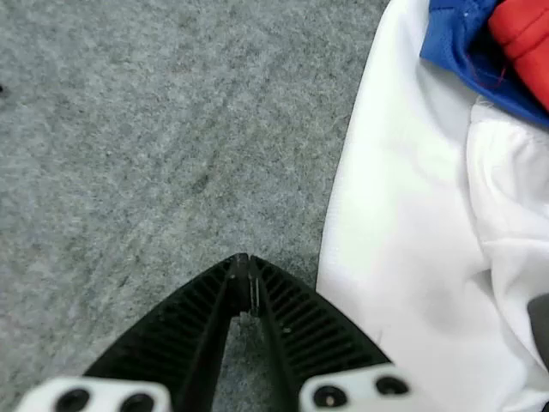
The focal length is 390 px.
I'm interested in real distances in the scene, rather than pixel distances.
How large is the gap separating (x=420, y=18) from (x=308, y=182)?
3.42 inches

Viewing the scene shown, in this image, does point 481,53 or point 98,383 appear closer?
point 98,383

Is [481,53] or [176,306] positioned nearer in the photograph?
[176,306]

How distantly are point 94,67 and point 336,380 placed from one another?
0.146 meters

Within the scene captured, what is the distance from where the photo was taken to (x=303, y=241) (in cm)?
15.0

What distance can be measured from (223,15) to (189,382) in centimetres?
14.8

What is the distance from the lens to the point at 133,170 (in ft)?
0.490

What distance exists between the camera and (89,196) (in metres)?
0.145

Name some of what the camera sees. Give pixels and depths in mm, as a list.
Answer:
- blue shirt (463, 51): 136 mm

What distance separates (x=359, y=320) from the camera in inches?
5.14

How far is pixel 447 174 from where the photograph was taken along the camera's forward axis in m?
0.143

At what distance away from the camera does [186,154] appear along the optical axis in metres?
0.153

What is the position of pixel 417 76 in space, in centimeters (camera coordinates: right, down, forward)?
(6.2, -5.1, 16.0)

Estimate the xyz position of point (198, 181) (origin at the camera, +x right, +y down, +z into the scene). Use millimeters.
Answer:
(-25, -8, 151)

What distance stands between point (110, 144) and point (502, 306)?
0.150 m

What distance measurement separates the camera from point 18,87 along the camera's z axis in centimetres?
15.2

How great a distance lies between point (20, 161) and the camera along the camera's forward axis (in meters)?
0.146

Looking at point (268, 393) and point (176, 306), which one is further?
point (268, 393)
